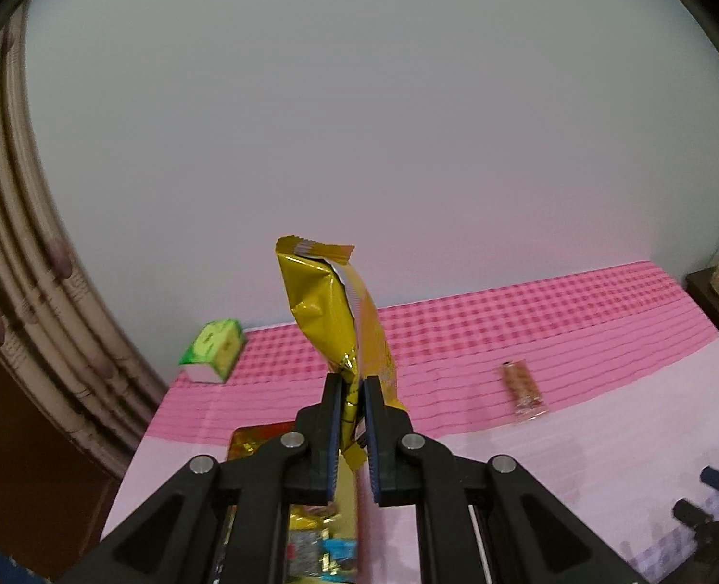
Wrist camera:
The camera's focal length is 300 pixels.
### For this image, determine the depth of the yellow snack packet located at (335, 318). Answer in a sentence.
As far as I can tell, the yellow snack packet located at (335, 318) is 0.104 m from the camera.

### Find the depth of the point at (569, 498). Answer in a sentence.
Measured from the camera, the point at (569, 498) is 0.204 m away.

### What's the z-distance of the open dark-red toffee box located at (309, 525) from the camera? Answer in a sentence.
From where the picture was taken, the open dark-red toffee box located at (309, 525) is about 0.241 m away.

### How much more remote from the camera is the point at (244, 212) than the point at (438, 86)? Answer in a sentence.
Behind the point at (438, 86), at a greater camera distance, sits the point at (244, 212), by 0.139 m.

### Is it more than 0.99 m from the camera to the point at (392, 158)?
No

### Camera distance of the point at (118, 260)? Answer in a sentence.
The camera sees the point at (118, 260) at a depth of 0.590 m.

